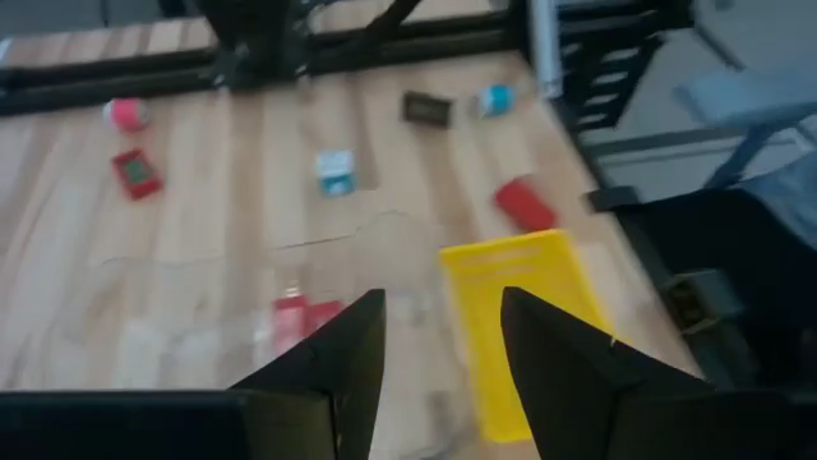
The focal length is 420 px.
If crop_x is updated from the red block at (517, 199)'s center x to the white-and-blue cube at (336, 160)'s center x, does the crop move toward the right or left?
left

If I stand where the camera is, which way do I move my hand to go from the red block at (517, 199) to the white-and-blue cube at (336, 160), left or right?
left

